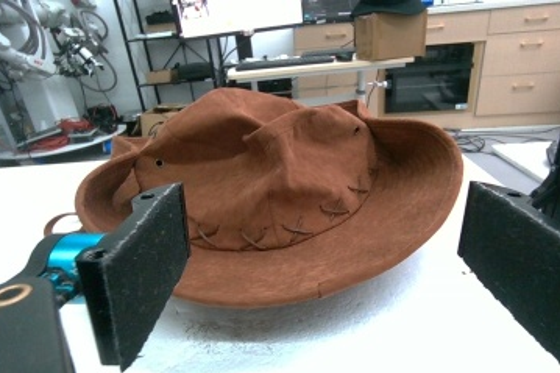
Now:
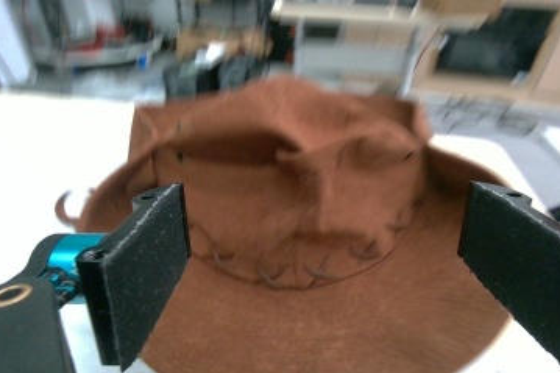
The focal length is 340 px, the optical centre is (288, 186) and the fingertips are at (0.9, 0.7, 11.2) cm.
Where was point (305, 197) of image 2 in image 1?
[272, 164]
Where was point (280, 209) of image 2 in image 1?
[252, 181]
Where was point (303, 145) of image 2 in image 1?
[263, 123]
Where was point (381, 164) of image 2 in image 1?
[334, 137]
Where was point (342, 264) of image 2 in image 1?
[316, 221]
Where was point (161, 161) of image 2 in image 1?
[142, 170]
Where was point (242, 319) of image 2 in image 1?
[233, 271]
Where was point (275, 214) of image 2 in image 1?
[249, 186]
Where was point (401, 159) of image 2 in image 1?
[351, 132]
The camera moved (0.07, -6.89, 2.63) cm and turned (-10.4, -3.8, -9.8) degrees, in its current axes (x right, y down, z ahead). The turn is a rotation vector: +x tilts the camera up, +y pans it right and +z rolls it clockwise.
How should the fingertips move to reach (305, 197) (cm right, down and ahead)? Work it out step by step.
In image 1: (272, 164)
Lens distortion: small
With the camera's turn undone = (272, 164) rotated by (10.4, 3.8, 9.8) degrees = (304, 100)
Shift in y = 100 - 197 = -97 px
Pixels from centre = 100 - 186 = -86 px
Depth = (focal length * move down - pixels from centre * move ahead) / shift = (340 * (-6.89) - (-86) * 2.63) / (-97) = (-2342.6 - (-226.18)) / (-97) = -2116.42 / (-97) = 21.8 cm
Right of the camera = (x - centre x) * depth / focal length = (305 - 288) * 21.8 / 340 = 1.1 cm
Down from the camera = (y - centre y) * depth / focal length = (197 - 186) * 21.8 / 340 = 0.7 cm
Offset = (right, down, depth) - fingertips = (1.1, 0.7, 21.8) - (0.9, 0.7, 11.2) = (0.2, 0.0, 10.6) cm
Is that point where the fingertips would close? no
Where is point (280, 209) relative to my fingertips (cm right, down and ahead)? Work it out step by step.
In image 1: (252, 181)
Lens distortion: small
With the camera's turn undone = (252, 181) rotated by (10.4, 3.8, 9.8) degrees = (281, 115)
Shift in y = 115 - 209 = -94 px
Pixels from centre = 115 - 186 = -71 px
Depth = (focal length * move down - pixels from centre * move ahead) / shift = (340 * (-6.89) - (-71) * 2.63) / (-94) = (-2342.6 - (-186.73)) / (-94) = -2155.87 / (-94) = 22.9 cm
Right of the camera = (x - centre x) * depth / focal length = (280 - 288) * 22.9 / 340 = -0.5 cm
Down from the camera = (y - centre y) * depth / focal length = (209 - 186) * 22.9 / 340 = 1.5 cm
Offset = (right, down, depth) - fingertips = (-0.5, 1.5, 22.9) - (0.9, 0.7, 11.2) = (-1.4, 0.8, 11.7) cm
Is that point where the fingertips would close? no
